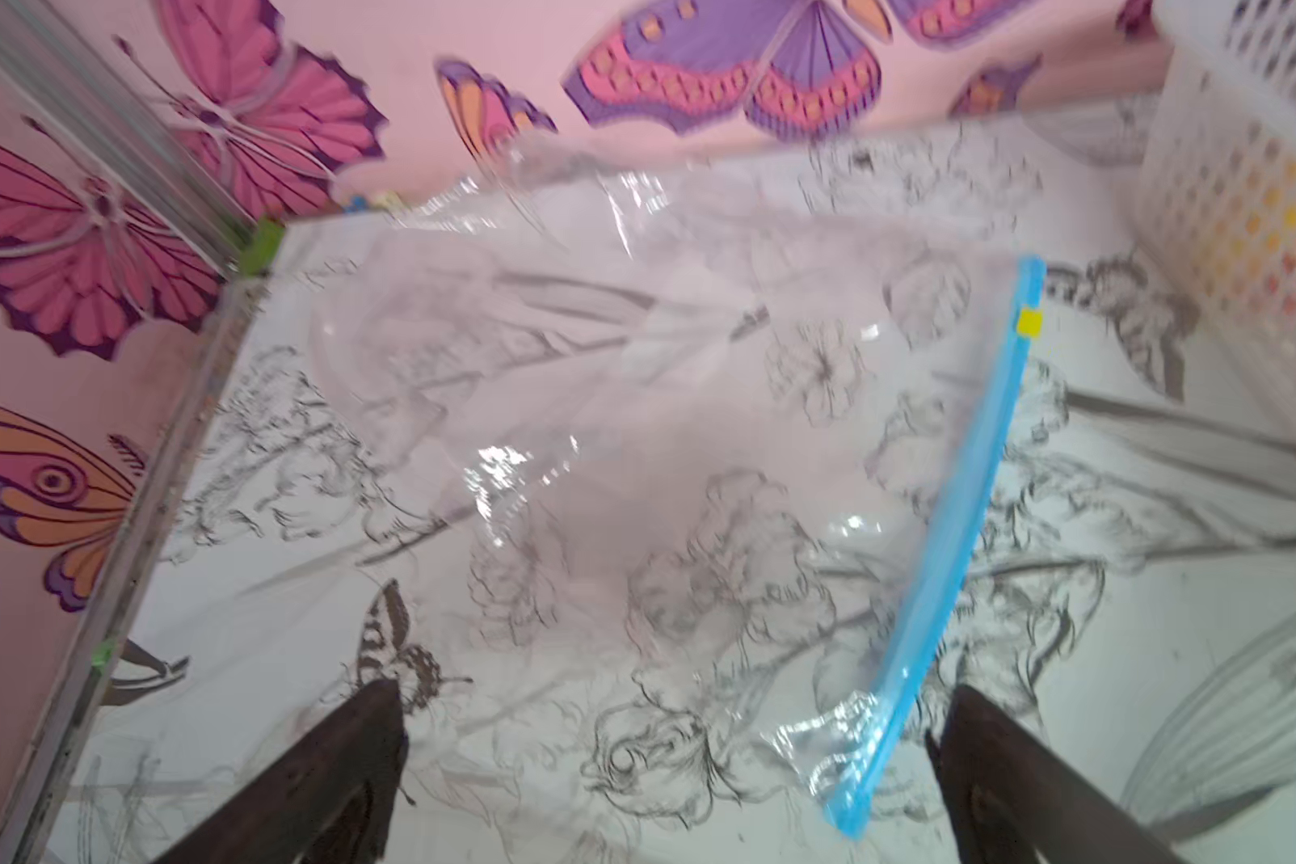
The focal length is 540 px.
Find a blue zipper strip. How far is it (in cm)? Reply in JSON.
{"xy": [965, 494], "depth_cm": 24.7}
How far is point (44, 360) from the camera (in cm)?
32.0
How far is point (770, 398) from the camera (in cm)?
28.4
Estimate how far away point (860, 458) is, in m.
0.26
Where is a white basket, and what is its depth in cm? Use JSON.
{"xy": [1234, 242], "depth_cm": 23.4}
